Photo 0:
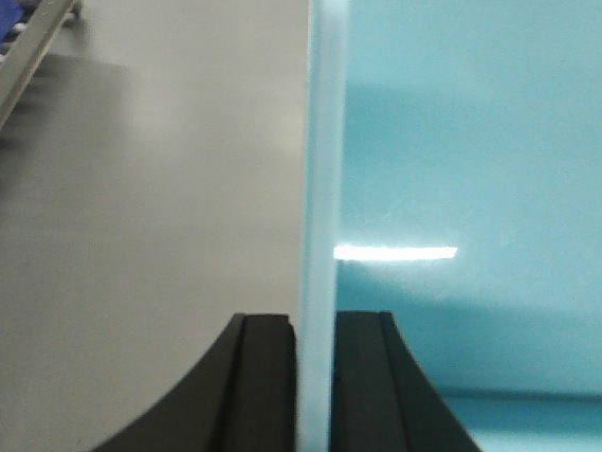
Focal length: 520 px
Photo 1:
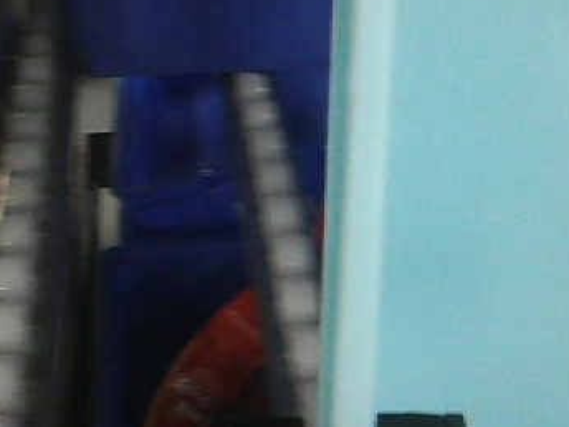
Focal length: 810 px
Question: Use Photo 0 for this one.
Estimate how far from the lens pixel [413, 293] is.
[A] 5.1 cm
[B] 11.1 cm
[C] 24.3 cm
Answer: C

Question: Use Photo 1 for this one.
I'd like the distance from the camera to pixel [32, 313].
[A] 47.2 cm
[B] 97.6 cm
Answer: A

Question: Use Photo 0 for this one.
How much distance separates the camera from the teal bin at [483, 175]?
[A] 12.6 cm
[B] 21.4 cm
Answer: B

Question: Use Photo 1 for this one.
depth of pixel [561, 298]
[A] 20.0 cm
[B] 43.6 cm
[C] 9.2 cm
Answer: A

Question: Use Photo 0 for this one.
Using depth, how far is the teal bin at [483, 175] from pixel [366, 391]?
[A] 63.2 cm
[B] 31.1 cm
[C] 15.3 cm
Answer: C

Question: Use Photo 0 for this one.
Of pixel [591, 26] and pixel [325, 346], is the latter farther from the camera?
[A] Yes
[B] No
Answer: B

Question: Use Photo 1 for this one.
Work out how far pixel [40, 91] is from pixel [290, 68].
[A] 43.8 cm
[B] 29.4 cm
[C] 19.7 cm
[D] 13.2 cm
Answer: C

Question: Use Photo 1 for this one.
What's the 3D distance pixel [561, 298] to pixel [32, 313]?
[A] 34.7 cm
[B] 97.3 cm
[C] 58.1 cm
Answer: A

